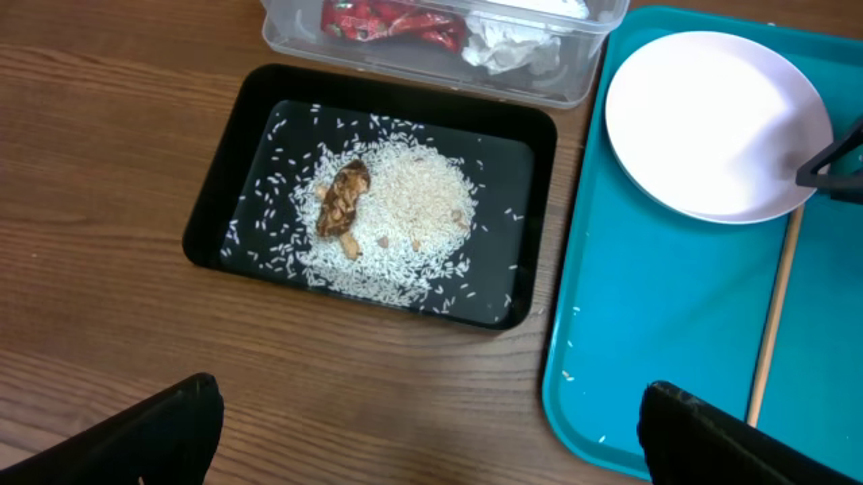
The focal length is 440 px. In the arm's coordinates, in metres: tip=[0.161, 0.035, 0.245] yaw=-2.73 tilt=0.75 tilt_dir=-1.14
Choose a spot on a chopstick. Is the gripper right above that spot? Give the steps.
Chopstick: pixel (792, 233)
Going straight down, the gripper lands at: (435, 384)
Error right in the image ≈ 0.294 m
Error up in the image ≈ 0.121 m
Image right, in the arm's axes = (cos(yaw), sin(yaw)) = (cos(-2.73), sin(-2.73)) = (-0.916, -0.400)
Image up, in the arm's axes = (-sin(yaw), cos(yaw)) = (0.400, -0.916)
Move = error right × image right + error up × image up = 0.294 × (-0.916, -0.400) + 0.121 × (0.400, -0.916) = (-0.221, -0.228) m
New position = tip + move = (0.161, 0.035) + (-0.221, -0.228) = (-0.060, -0.193) m
Distance to move = √((-0.221)² + (-0.228)²) = 0.318 m
Lined up (within 0.02 m)? 0.318 ≥ 0.02, so no
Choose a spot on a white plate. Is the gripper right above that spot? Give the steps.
White plate: pixel (718, 120)
Going straight down, the gripper lands at: (435, 384)
Error right in the image ≈ 0.249 m
Error up in the image ≈ 0.225 m
Image right, in the arm's axes = (cos(yaw), sin(yaw)) = (cos(-2.73), sin(-2.73)) = (-0.916, -0.400)
Image up, in the arm's axes = (-sin(yaw), cos(yaw)) = (0.400, -0.916)
Move = error right × image right + error up × image up = 0.249 × (-0.916, -0.400) + 0.225 × (0.400, -0.916) = (-0.138, -0.306) m
New position = tip + move = (0.161, 0.035) + (-0.138, -0.306) = (0.023, -0.271) m
Distance to move = √((-0.138)² + (-0.306)²) = 0.336 m
Lined up (within 0.02 m)? 0.336 ≥ 0.02, so no
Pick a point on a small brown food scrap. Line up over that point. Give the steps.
Small brown food scrap: pixel (352, 182)
Going straight down, the gripper lands at: (435, 384)
Error right in the image ≈ -0.071 m
Error up in the image ≈ 0.160 m
Image right, in the arm's axes = (cos(yaw), sin(yaw)) = (cos(-2.73), sin(-2.73)) = (-0.916, -0.400)
Image up, in the arm's axes = (-sin(yaw), cos(yaw)) = (0.400, -0.916)
Move = error right × image right + error up × image up = -0.071 × (-0.916, -0.400) + 0.160 × (0.400, -0.916) = (0.129, -0.118) m
New position = tip + move = (0.161, 0.035) + (0.129, -0.118) = (0.290, -0.083) m
Distance to move = √(0.129² + (-0.118)²) = 0.175 m
Lined up before moving (within 0.02 m)? 0.175 ≥ 0.02, so no
